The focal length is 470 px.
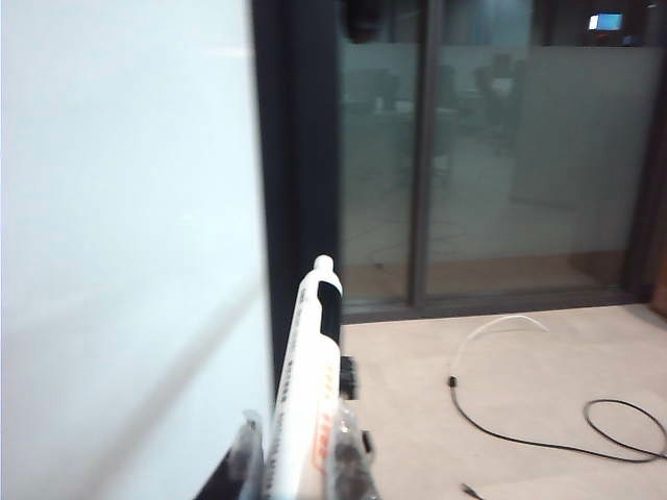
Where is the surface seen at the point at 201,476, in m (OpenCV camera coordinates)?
(-0.078, 0.129, 0.268)

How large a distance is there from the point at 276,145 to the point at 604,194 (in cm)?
228.0

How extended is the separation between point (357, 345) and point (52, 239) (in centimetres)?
181.4

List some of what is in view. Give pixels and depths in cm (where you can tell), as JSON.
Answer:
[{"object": "whiteboard", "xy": [115, 230], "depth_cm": 21.3}, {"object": "glass wall", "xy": [500, 157]}, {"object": "pen", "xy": [310, 384]}]

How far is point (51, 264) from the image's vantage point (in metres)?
0.214

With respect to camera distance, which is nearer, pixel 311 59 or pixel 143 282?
pixel 311 59

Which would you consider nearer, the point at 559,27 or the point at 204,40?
the point at 204,40

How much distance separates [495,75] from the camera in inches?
72.67

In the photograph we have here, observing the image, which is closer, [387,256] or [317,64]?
[317,64]

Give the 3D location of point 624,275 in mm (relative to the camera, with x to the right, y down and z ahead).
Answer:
(1388, 132, 2318)

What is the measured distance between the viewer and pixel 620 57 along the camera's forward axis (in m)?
1.905

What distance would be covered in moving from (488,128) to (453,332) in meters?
0.876

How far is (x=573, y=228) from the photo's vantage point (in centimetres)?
216.7

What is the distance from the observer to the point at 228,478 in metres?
0.081

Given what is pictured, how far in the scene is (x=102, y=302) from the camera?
0.224 metres

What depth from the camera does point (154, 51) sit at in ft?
0.625

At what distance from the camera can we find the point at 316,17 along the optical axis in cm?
18.3

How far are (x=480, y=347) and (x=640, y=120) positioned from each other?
118.1 cm
